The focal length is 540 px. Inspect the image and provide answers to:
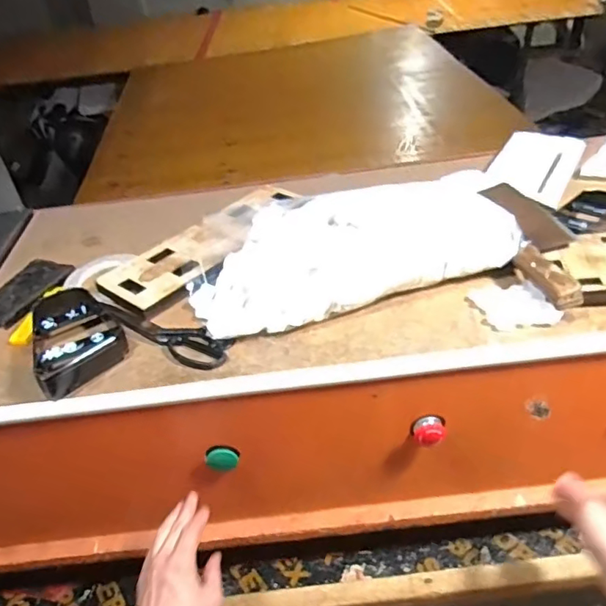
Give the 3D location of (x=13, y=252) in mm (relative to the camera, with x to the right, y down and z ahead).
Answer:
(-475, -73, 911)

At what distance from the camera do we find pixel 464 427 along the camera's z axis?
661 mm

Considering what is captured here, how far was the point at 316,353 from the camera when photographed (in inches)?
25.19

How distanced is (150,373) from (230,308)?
135 millimetres

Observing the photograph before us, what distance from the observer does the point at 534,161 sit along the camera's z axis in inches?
39.18

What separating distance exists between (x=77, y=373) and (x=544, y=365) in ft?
1.777

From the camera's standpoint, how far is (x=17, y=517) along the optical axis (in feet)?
2.397

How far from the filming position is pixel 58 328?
0.700m

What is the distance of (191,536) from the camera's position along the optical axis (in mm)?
575

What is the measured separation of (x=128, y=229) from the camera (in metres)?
0.994

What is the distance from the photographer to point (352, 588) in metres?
0.715

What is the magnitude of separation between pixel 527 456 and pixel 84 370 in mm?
566

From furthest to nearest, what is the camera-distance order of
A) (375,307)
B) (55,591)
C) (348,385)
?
(55,591) → (375,307) → (348,385)

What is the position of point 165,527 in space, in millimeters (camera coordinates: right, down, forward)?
(-162, 265, 595)

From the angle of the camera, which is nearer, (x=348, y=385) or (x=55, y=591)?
(x=348, y=385)

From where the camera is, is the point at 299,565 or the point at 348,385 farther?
the point at 299,565

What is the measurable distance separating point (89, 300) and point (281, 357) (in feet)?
0.920

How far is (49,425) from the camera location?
62.3 cm

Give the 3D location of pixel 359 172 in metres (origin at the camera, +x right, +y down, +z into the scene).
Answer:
(0.104, -0.227, 1.067)

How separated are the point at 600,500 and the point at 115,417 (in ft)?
1.824

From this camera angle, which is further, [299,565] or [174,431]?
[299,565]

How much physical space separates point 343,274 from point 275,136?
1.889 meters

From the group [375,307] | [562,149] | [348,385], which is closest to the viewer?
[348,385]
